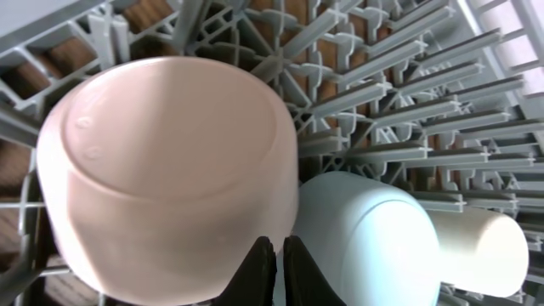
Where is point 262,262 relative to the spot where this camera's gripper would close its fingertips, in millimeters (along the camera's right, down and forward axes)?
(-2, -4, -20)

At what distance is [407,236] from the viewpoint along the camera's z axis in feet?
0.537

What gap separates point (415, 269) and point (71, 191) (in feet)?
0.584

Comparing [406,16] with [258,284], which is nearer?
[258,284]

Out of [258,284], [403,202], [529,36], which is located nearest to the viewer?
[258,284]

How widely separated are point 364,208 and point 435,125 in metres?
0.195

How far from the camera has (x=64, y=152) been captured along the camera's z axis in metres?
0.091

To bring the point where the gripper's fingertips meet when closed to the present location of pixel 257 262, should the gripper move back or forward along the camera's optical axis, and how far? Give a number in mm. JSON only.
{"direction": "back", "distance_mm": 20}

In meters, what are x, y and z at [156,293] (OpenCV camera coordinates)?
(-0.043, 0.052, 0.101)

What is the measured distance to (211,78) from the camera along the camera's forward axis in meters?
0.126

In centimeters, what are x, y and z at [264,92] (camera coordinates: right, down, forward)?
(-0.4, -2.8, 12.8)

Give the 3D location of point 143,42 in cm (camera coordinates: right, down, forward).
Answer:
(-9.0, -7.6, 18.8)

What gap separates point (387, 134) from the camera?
27.9 centimetres

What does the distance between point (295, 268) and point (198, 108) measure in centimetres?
7.8

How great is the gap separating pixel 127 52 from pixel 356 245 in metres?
0.148

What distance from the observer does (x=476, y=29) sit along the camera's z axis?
302 millimetres

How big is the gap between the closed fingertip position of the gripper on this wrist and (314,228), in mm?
67

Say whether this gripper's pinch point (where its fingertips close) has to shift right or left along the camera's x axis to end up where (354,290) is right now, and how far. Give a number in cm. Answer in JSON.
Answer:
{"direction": "right", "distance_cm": 4.2}

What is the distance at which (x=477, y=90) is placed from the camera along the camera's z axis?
297 millimetres

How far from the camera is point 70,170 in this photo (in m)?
0.090

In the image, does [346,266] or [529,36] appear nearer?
[346,266]

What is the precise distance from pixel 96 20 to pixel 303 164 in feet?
0.562

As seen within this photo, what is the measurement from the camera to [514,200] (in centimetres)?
23.0

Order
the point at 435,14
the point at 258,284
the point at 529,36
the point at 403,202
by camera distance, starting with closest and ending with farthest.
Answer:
the point at 258,284, the point at 403,202, the point at 435,14, the point at 529,36

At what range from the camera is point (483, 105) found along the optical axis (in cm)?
34.4

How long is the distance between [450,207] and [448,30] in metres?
0.226

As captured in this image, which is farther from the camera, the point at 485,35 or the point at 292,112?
the point at 485,35
